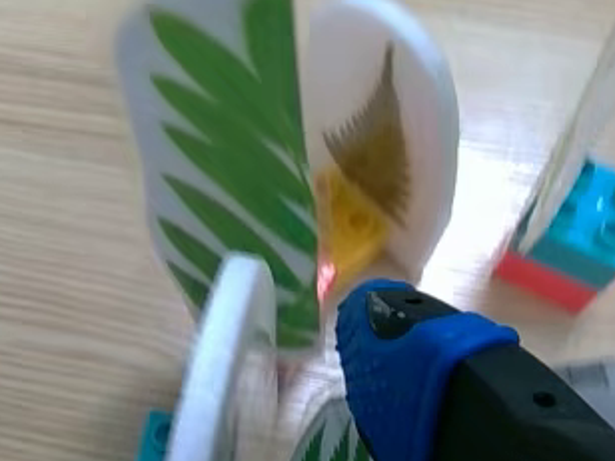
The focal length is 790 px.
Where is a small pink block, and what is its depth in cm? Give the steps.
Pixel: (554, 286)
Edges: (500, 261), (588, 303)
Size in the image = √((588 - 500)² + (303 - 261)²) = 98 px
Real size ≈ 3.1 cm
Distance = focal length × real size / size in the image = 790 × 3.1 / 98 = 25.0 cm
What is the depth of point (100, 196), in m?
0.29
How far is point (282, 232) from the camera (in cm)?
18.5
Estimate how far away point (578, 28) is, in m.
0.31
